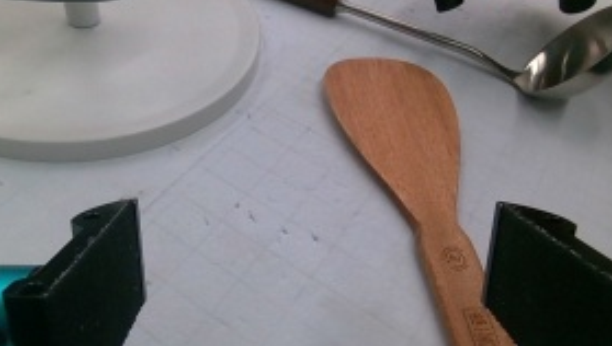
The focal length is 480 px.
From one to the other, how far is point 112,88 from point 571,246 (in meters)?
0.224

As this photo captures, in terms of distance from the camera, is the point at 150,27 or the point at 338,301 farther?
the point at 150,27

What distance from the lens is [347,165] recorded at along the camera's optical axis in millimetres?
251

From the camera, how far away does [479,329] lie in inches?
7.48

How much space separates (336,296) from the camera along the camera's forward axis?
19.8 cm

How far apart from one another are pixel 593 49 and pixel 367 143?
0.163 metres

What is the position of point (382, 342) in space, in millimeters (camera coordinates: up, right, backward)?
(-68, 30, -188)

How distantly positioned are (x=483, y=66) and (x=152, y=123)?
0.749 feet

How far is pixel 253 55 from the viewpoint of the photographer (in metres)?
0.284

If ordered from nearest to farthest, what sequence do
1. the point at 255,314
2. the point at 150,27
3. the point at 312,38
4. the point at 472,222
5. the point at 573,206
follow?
1. the point at 255,314
2. the point at 472,222
3. the point at 573,206
4. the point at 150,27
5. the point at 312,38

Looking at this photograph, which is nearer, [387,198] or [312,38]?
[387,198]

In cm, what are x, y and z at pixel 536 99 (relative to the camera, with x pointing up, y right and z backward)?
(4.7, 14.8, -32.3)

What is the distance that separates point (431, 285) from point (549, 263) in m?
0.129

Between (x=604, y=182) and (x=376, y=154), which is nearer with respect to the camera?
(x=376, y=154)

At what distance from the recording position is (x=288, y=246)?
0.210m

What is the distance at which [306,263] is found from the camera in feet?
0.674

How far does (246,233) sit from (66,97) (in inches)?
4.59

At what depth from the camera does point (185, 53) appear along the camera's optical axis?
27.4 centimetres

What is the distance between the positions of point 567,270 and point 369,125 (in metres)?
0.187

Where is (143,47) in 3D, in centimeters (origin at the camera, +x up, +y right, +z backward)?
(7.2, -9.3, -27.1)

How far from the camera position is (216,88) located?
25.8cm

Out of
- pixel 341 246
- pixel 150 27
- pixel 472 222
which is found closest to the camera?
pixel 341 246

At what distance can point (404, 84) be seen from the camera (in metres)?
0.295
